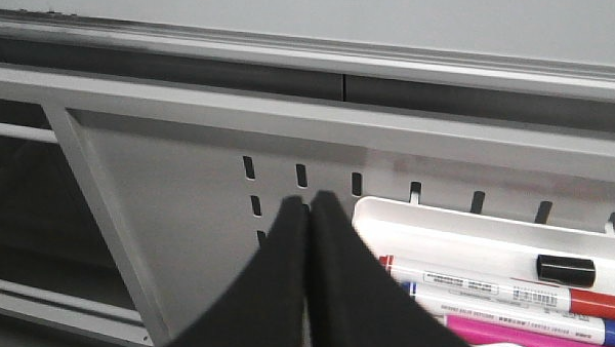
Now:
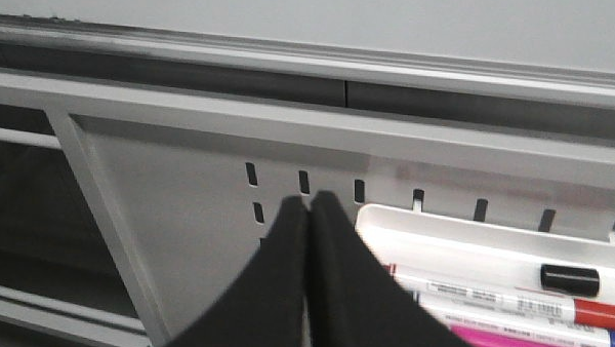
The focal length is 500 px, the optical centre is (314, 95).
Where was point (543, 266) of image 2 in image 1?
[539, 257]
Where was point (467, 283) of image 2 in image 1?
[464, 274]
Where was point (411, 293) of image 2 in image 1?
[408, 284]
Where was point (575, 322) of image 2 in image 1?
[570, 312]
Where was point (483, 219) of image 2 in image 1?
[480, 211]
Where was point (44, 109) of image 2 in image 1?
[41, 103]
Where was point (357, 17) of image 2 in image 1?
[355, 11]
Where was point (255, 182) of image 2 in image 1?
[253, 175]
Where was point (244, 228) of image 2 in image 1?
[242, 221]
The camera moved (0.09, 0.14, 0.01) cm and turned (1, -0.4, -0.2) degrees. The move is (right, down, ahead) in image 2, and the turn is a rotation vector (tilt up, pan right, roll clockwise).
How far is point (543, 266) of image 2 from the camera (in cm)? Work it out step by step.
Same point in image 1: (539, 257)
Lens distortion: small
With the camera's turn undone = (539, 257) rotated by (-1, 0.4, 0.2) degrees = (544, 268)
Shift in y = 268 - 266 = 2 px, too small to triangulate
Depth ≈ 33.0 cm
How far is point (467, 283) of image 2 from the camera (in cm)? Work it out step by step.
Same point in image 1: (464, 274)
Lens distortion: small
With the camera's turn undone = (464, 274) rotated by (-1, 0.4, 0.2) degrees = (468, 285)
Shift in y = 285 - 283 = 2 px, too small to triangulate
Depth ≈ 32.3 cm
